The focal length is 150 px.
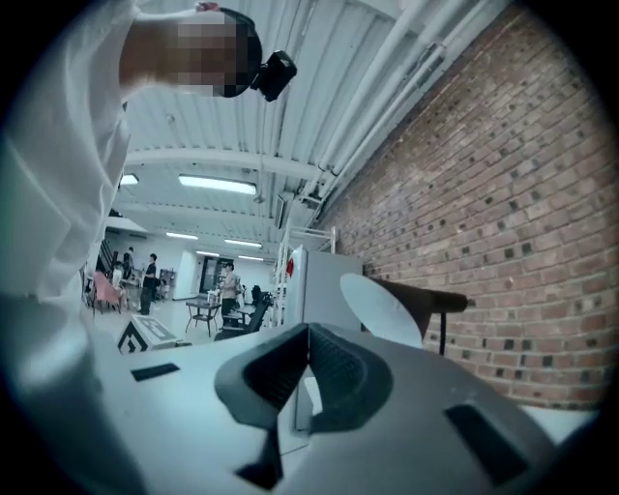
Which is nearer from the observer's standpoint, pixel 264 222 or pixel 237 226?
pixel 264 222

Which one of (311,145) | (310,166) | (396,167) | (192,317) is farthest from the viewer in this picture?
(192,317)

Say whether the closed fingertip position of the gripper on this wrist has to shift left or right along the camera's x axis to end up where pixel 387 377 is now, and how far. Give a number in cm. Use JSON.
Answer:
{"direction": "right", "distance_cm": 4.2}

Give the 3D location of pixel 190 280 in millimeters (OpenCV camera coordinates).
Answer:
(-4482, 1180, 4522)

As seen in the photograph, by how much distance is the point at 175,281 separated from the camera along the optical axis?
422.6cm

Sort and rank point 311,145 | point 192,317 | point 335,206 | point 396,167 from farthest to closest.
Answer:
1. point 192,317
2. point 335,206
3. point 311,145
4. point 396,167

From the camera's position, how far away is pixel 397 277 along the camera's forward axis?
2.932 feet

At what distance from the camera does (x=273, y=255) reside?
4.513 meters

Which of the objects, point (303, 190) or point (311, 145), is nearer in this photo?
point (311, 145)

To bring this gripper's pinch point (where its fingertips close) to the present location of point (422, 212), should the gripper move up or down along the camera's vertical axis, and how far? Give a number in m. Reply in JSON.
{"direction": "up", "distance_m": 0.283}

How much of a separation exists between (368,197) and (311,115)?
108.2 centimetres

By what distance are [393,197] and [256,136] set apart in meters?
1.699

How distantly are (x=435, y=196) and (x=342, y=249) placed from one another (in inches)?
44.74

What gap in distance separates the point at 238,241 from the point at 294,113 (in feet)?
11.993

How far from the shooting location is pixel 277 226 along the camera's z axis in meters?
3.170

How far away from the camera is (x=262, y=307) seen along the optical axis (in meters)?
1.836

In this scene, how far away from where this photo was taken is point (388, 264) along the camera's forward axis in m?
0.996

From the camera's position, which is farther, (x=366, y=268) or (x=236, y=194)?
(x=236, y=194)

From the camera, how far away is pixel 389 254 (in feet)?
3.291

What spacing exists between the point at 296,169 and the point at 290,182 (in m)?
0.509

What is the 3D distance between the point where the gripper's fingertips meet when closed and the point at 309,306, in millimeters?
950

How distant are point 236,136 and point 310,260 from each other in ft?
5.851

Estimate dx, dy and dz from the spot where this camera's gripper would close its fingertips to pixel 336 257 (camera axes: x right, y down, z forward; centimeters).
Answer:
(21.3, 1.2, 102.1)

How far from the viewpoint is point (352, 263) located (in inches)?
45.80

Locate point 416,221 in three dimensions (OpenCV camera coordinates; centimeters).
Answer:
(67.4, -17.4, 79.8)

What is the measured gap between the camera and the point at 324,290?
1045 mm

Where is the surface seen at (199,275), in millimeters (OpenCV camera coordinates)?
(-4108, 959, 4673)
